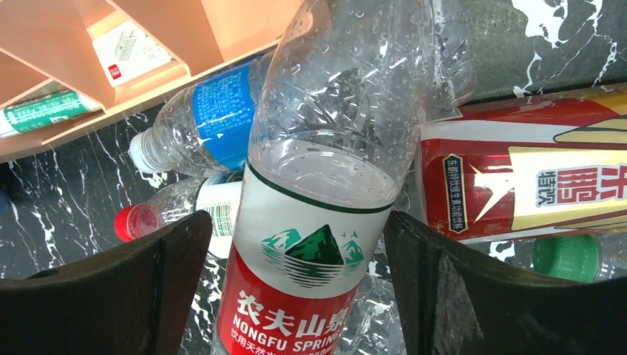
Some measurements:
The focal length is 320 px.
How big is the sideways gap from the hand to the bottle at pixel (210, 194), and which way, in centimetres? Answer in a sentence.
The left-right offset of the bottle at pixel (210, 194) with respect to the end effector is 5.8 cm to the left.
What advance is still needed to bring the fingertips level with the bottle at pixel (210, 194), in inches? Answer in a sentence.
In the pointing direction, the distance still to close between the jaws and the bottle at pixel (210, 194) is 1.7 in.
